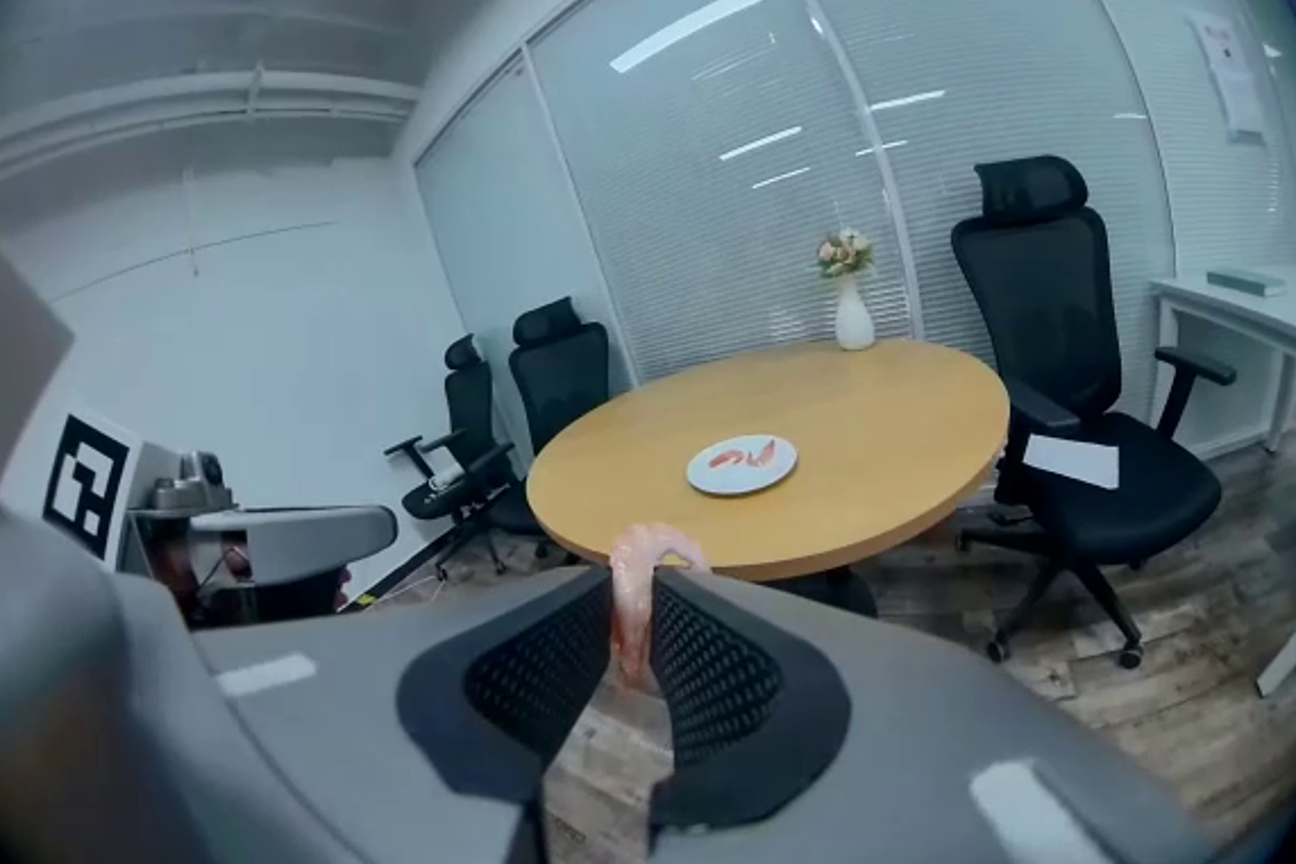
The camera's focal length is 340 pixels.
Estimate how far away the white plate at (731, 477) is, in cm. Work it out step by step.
True size ≈ 14.9 cm
Edges: (686, 470), (794, 459)
Size in pixels = √((794 − 686)² + (470 − 459)²) = 109 px
Depth = focal length × true size ÷ size in pixels = 340 × 14.9 ÷ 109 = 46.5 cm
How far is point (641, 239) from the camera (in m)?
1.235
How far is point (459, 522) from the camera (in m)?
1.697
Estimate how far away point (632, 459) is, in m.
0.606
